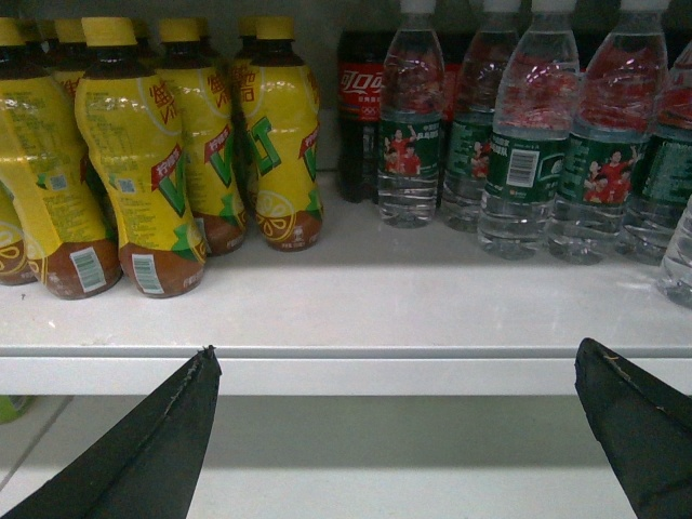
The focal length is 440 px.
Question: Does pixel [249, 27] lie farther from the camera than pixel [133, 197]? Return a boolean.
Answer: true

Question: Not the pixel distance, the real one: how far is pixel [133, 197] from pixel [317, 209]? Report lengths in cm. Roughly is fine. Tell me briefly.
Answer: About 17 centimetres.

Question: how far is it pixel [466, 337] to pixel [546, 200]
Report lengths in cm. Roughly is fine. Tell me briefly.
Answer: Around 16 centimetres.

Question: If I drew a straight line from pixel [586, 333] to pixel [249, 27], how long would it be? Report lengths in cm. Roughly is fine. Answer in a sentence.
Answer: That's roughly 37 centimetres.

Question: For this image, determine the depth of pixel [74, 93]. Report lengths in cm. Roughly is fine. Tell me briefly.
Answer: 33 centimetres or so.

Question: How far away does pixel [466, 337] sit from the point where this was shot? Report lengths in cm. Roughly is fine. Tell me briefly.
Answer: Depth: 32 centimetres.

